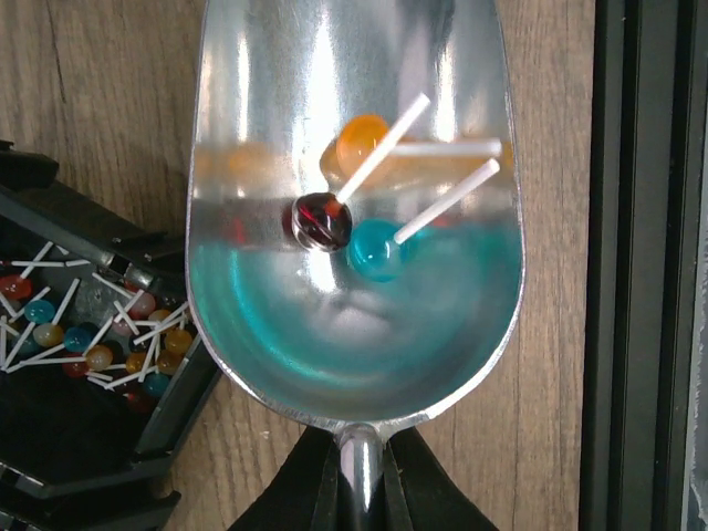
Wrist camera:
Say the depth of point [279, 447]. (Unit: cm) 27.5 cm.
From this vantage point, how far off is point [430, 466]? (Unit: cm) 6.6 cm.
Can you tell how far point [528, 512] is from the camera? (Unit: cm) 28.3 cm.
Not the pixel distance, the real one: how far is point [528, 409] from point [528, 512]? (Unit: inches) 2.9 in.
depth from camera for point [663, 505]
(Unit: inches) 11.0 in.
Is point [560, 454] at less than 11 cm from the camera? Nope.
